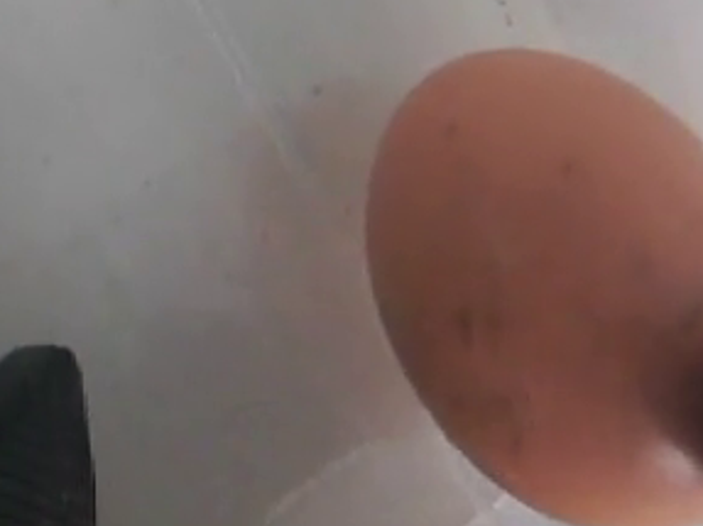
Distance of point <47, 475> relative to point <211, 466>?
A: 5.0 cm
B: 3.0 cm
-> A: 5.0 cm
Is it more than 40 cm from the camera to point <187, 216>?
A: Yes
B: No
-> B: No
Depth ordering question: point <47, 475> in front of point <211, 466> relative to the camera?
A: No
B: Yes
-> B: Yes
